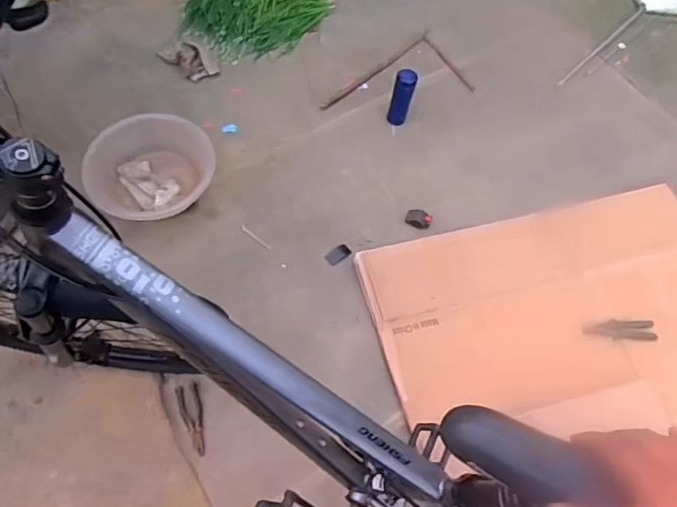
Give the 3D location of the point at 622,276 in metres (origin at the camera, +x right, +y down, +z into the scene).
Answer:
(0.726, 0.060, 1.356)

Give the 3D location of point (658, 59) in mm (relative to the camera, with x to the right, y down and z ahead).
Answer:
(1091, -660, 1811)

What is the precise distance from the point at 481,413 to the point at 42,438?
3.673ft

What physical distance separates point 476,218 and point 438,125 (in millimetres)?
331

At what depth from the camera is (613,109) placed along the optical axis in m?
1.75

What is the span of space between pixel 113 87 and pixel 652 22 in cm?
181.3

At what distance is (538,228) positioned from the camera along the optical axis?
1.38m

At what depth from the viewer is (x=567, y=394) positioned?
130.3 centimetres

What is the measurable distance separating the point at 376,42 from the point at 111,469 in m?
1.47

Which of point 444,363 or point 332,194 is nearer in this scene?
point 444,363

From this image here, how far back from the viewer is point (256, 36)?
170.7 cm

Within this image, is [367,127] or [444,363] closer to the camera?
[444,363]

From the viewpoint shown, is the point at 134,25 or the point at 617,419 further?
the point at 134,25

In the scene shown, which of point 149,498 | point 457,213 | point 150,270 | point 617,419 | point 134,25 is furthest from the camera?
point 134,25

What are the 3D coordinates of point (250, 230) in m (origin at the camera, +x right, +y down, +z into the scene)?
(-0.234, -0.060, 1.415)

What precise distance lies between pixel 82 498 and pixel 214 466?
0.28 meters

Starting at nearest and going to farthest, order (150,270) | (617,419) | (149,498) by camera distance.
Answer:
(150,270) < (149,498) < (617,419)

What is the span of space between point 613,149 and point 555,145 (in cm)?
18.2

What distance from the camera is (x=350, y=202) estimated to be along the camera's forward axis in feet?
4.84

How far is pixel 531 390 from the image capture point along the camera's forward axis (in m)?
1.30

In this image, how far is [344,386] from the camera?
1.25 metres

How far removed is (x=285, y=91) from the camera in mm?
1658

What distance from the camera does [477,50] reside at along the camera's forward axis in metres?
1.96
